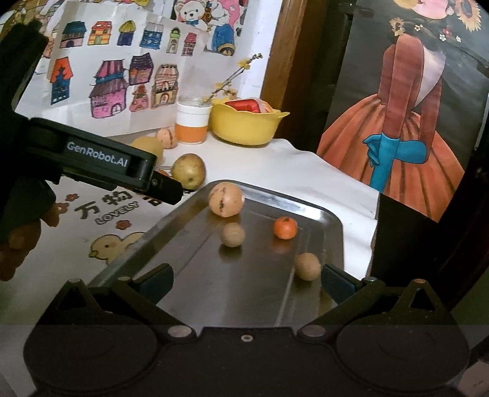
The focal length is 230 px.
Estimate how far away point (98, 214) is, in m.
0.240
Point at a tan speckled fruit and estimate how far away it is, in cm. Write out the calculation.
Location: (233, 234)
Edges: (229, 246), (237, 223)
Apparent span = √((237 − 229)² + (246 − 223)²) = 24 px
Physical span ≈ 2.6 cm
Depth = focal length × physical span ÷ apparent span = 230 × 2.6 ÷ 24 = 24.9 cm
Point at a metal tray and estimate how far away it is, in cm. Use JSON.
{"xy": [247, 285], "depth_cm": 20.6}
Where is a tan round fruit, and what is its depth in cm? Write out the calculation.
Location: (226, 197)
Edges: (219, 216), (232, 183)
Apparent span = √((232 − 219)² + (216 − 183)²) = 35 px
Physical span ≈ 4.4 cm
Depth = focal length × physical span ÷ apparent span = 230 × 4.4 ÷ 35 = 28.9 cm
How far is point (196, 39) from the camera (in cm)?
41.4
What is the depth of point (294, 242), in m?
0.273
